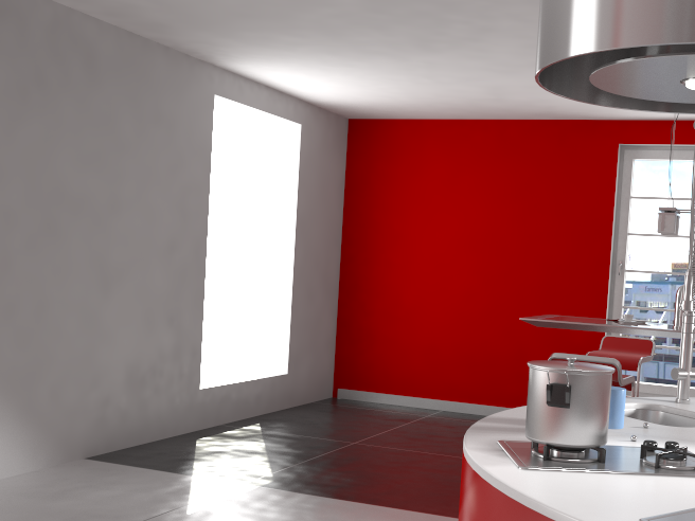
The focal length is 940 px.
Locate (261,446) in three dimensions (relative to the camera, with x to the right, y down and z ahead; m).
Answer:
(-0.58, 1.26, 6.35)

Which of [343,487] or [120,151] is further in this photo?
[120,151]

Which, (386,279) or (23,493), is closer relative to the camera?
(23,493)

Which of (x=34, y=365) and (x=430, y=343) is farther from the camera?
(x=430, y=343)

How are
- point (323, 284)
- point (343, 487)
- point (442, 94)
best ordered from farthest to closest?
point (323, 284) → point (442, 94) → point (343, 487)

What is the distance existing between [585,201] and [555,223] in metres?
0.31

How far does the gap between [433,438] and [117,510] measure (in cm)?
291

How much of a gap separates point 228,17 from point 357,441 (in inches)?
119

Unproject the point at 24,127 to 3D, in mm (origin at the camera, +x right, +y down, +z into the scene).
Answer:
(-1711, -702, 5217)

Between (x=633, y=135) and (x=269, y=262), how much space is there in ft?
10.6

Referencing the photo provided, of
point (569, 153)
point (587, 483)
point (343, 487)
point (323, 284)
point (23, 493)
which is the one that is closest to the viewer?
point (587, 483)

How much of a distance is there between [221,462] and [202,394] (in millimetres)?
1119

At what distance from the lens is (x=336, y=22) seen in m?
5.33

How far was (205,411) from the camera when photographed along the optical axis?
6.89 meters

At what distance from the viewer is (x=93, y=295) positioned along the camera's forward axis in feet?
18.9

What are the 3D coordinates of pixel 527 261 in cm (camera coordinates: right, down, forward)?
(155, 0, 805)

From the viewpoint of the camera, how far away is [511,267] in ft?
26.6

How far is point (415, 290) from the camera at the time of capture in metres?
8.48

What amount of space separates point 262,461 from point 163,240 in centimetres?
161

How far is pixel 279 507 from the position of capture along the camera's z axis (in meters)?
4.79

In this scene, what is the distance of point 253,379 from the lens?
24.6 ft

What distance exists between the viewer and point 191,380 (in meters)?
6.71

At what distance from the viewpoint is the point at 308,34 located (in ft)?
18.6
